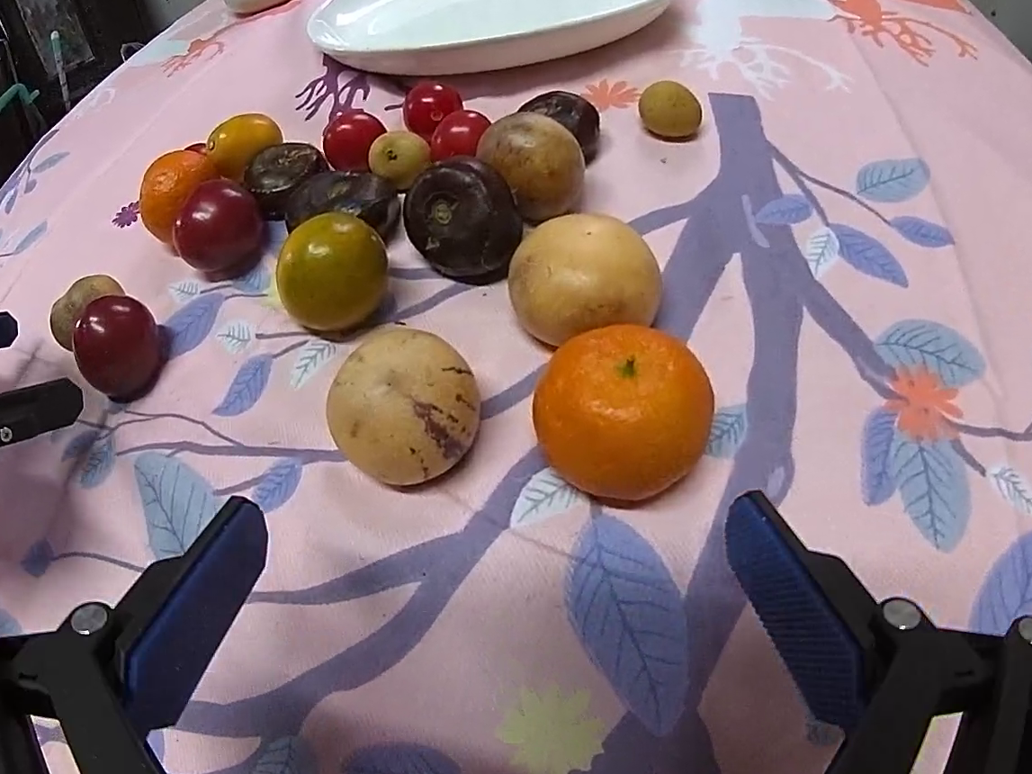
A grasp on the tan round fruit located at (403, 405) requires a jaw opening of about 4 cm.
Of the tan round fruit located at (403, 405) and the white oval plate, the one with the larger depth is the white oval plate.
